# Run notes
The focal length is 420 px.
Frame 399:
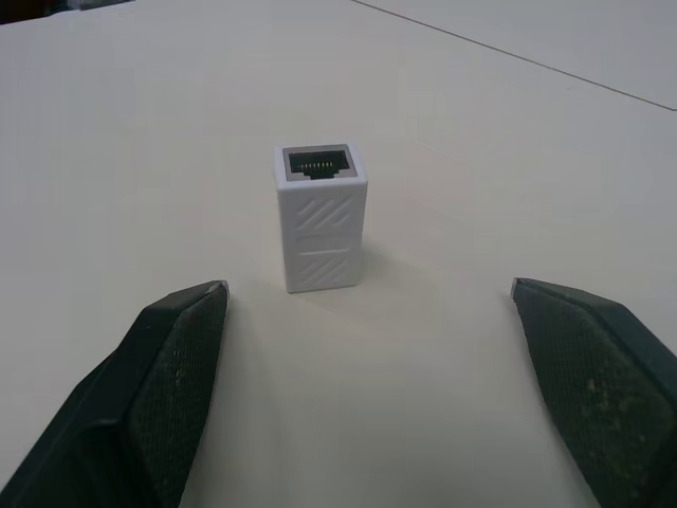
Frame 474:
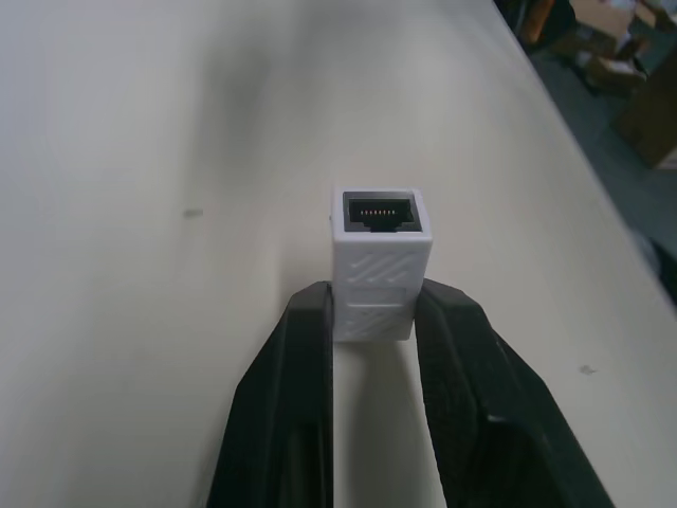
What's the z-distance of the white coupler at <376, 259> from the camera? Around 8.5 cm.
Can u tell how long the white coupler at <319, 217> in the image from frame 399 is Estimated 3.6 cm.
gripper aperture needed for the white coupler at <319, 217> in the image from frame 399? About 1.9 cm across.
